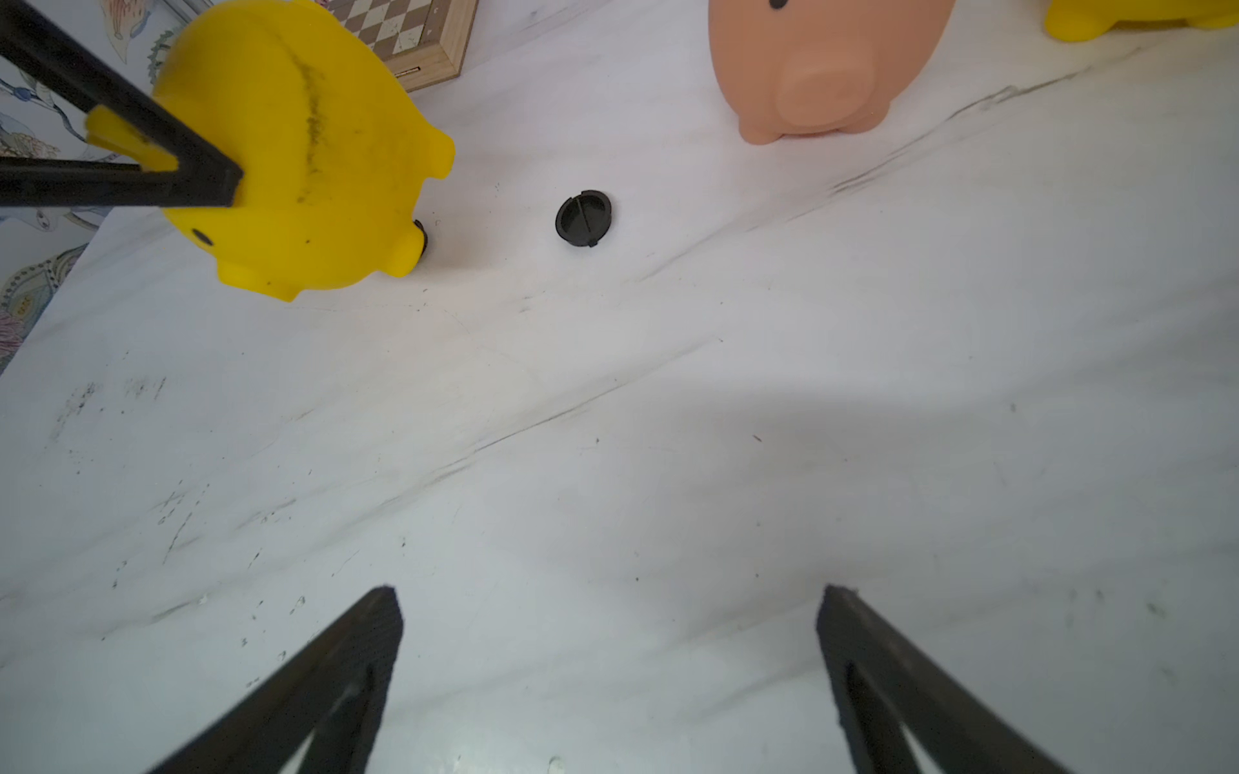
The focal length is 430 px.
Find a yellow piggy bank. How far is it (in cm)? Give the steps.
Pixel: (301, 153)
Endpoints: (195, 242), (388, 69)
Apparent size = √((388 − 195)² + (242 − 69)²) = 259 px
Physical size ≈ 10.3 cm
Depth = focal length × physical size ÷ apparent size = 430 × 10.3 ÷ 259 = 17.1 cm
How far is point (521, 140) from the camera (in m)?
0.313
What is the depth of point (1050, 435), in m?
0.160
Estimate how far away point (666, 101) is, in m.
0.283
